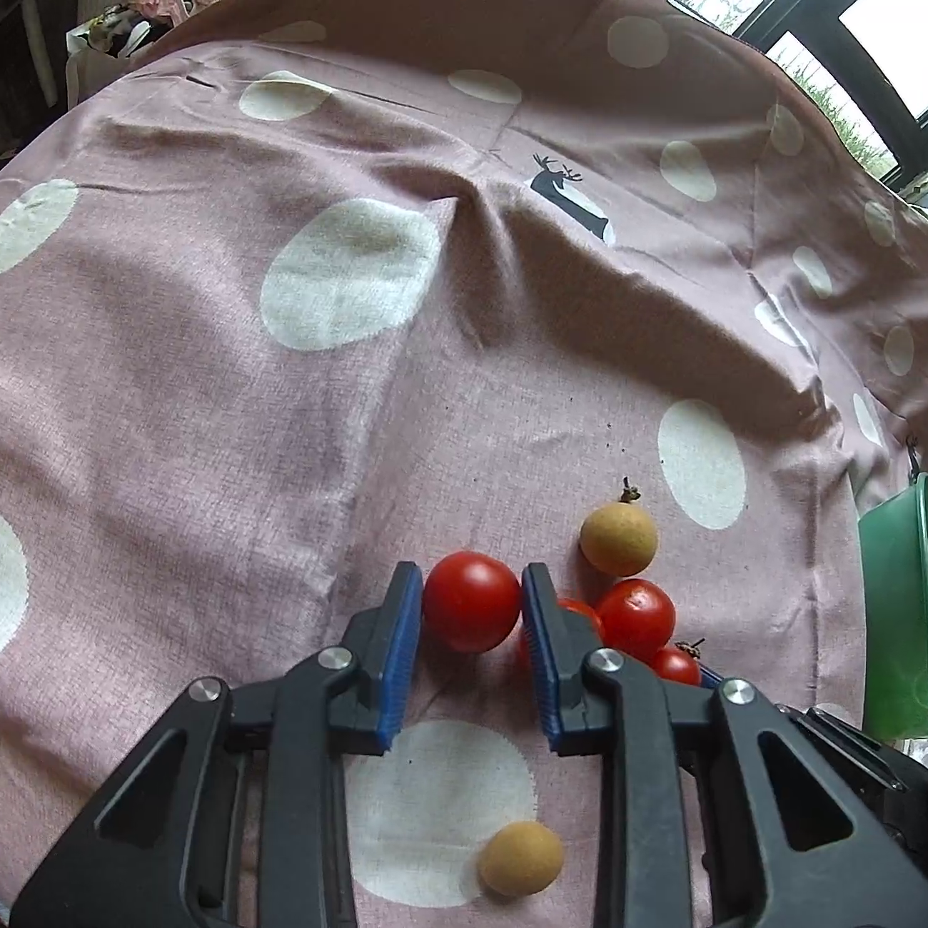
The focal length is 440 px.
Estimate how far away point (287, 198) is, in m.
0.14
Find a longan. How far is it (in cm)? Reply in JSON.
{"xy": [618, 536], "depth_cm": 14.0}
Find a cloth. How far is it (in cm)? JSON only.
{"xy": [263, 428], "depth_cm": 11.0}
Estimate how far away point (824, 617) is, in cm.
17.4
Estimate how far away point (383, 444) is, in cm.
12.0
